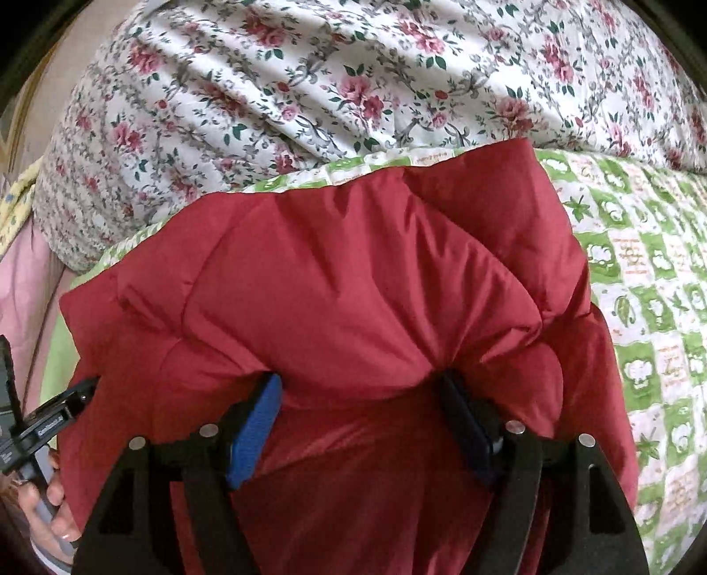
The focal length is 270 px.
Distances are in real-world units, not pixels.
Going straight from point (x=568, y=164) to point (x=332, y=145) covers 233mm.
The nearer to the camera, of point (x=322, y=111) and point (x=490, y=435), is point (x=490, y=435).
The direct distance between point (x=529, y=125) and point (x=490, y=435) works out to 267mm.
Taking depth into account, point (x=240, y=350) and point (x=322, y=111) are 222mm apart.
